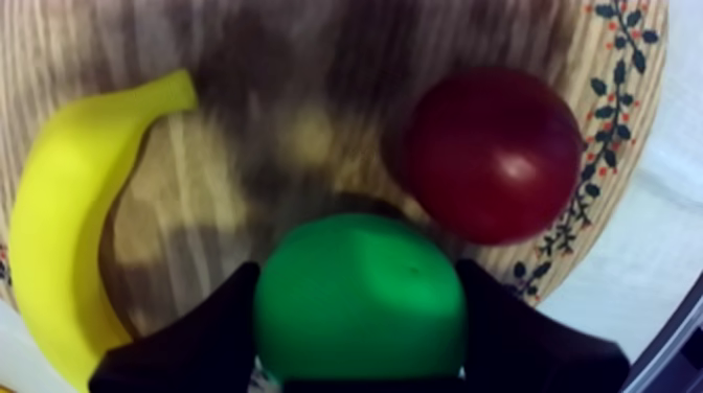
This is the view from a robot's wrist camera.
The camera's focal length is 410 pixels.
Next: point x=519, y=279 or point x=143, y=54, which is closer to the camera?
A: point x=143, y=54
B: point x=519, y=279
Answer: A
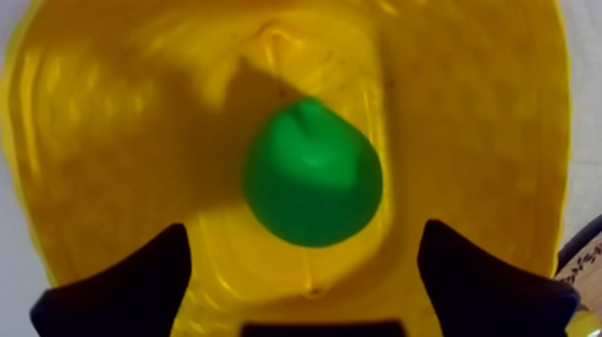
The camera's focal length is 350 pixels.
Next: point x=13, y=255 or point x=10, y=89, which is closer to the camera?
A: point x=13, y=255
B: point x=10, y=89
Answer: B
